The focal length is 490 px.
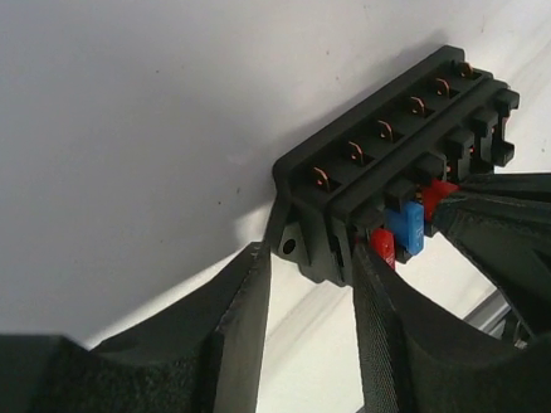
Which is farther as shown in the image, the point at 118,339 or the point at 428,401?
the point at 118,339

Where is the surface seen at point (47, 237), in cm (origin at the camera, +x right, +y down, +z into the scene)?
(-4.7, 0.6, 10.6)

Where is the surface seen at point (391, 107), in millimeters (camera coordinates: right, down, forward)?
(37, -32, 154)

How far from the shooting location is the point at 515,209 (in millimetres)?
118

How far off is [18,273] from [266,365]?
10.0 cm

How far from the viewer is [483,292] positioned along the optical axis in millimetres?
319

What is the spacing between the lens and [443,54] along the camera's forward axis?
168 mm

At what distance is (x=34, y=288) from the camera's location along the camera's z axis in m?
0.109

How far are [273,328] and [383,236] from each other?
0.063 meters

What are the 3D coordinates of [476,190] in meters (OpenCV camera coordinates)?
(0.058, -0.005, 0.139)

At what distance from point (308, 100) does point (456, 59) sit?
65 millimetres

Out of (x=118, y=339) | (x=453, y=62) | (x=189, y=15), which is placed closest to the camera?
(x=118, y=339)

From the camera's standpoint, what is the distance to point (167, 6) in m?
0.101

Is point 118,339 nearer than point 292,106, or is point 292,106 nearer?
point 118,339

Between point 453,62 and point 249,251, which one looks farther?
point 453,62

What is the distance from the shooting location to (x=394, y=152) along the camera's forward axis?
14.1 centimetres

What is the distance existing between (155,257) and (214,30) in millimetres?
57

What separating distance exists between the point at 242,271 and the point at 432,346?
56mm

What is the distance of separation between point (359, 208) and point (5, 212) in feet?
0.262

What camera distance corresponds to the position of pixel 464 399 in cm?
4.2

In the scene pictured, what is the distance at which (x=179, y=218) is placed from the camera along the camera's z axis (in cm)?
12.6

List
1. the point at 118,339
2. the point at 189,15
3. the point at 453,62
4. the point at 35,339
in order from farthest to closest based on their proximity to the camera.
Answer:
1. the point at 453,62
2. the point at 189,15
3. the point at 118,339
4. the point at 35,339

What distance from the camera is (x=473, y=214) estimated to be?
0.122 metres
